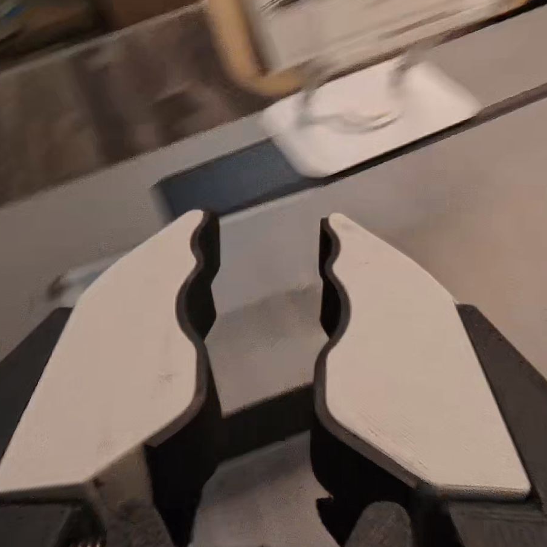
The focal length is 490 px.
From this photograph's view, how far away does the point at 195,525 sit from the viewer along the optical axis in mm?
345

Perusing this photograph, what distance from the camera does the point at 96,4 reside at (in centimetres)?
252.4

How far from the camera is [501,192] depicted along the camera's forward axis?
0.490 metres

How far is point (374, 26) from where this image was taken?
0.434m

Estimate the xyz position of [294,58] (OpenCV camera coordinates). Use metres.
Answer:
(0.020, -0.193, 0.424)

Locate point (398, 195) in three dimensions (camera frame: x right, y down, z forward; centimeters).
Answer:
(13.3, -8.4, 50.8)

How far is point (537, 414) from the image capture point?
74 mm

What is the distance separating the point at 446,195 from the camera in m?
0.499

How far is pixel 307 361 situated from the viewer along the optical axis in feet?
1.336

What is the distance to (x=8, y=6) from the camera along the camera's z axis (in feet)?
8.781

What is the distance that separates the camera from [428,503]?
0.064m
